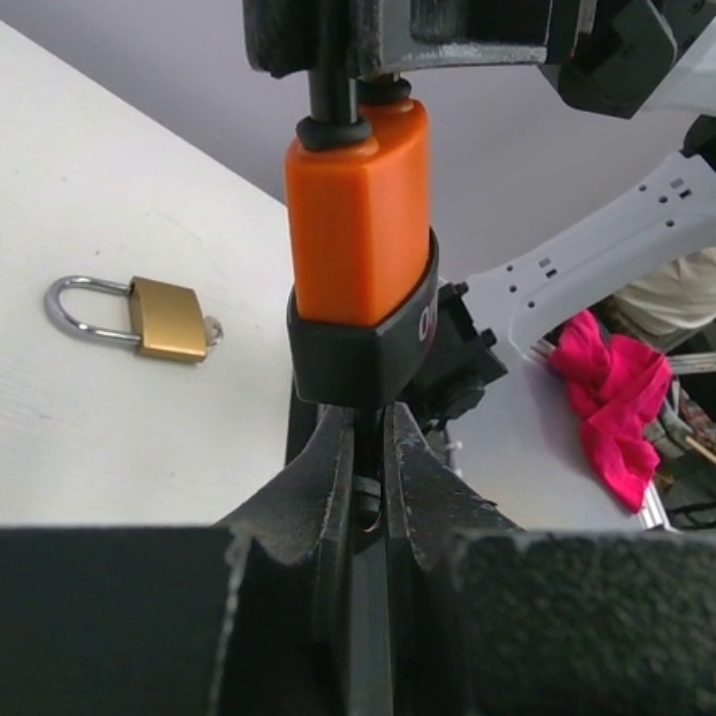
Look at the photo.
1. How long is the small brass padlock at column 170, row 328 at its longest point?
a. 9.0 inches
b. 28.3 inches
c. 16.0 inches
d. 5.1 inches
d
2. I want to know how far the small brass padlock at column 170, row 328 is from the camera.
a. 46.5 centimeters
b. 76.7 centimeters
a
